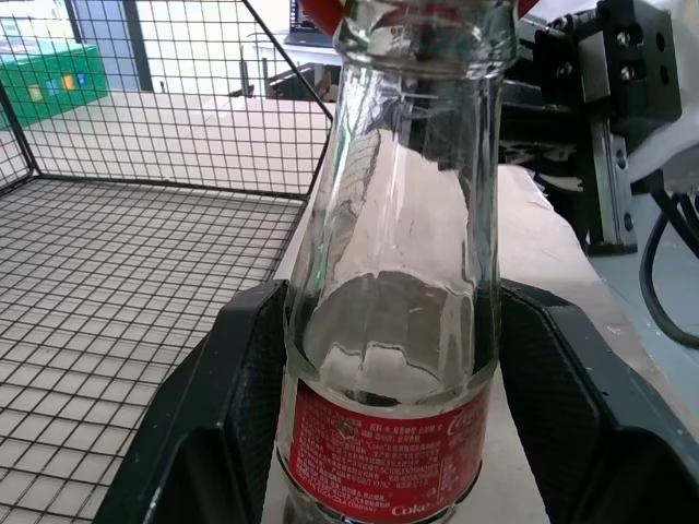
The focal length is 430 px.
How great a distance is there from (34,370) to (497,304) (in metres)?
0.226

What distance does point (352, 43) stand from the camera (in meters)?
0.073

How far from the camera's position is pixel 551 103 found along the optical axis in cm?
13.5

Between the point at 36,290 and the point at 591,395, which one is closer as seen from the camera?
the point at 591,395

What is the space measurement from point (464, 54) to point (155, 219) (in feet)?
1.044

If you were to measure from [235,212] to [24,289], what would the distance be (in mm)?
150

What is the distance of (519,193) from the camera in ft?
1.317

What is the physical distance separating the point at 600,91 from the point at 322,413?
123 mm

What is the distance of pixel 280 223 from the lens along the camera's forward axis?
0.339 metres

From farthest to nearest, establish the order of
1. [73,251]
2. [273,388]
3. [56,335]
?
[73,251], [56,335], [273,388]

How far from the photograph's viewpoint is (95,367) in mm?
212

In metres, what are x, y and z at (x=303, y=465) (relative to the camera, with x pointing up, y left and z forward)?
(-0.042, 0.010, 0.089)

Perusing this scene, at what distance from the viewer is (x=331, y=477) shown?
8.5 cm

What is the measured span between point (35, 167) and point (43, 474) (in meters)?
0.336

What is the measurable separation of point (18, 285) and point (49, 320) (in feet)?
0.158

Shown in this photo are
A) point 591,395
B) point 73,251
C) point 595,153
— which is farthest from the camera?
point 73,251

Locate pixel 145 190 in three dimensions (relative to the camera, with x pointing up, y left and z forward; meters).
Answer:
(0.065, 0.180, 0.381)

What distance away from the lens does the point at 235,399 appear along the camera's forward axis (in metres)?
0.061

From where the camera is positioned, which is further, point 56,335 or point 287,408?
point 56,335

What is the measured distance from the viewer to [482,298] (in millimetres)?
79

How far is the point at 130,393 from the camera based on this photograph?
20.0 centimetres

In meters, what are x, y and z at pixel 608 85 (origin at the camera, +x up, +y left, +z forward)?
(0.053, -0.077, 0.127)
